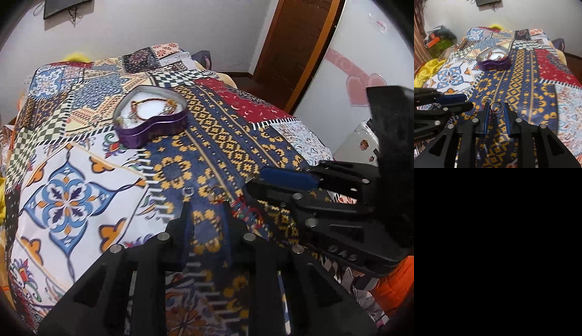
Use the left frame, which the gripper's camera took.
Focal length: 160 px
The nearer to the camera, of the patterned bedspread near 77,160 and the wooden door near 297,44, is the patterned bedspread.
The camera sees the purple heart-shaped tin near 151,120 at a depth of 17.3cm.
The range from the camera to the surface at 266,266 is 5.6cm.
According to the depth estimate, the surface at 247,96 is 29.0cm from the camera.
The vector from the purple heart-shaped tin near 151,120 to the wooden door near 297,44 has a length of 190.5cm.
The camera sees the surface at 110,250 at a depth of 6.2cm.
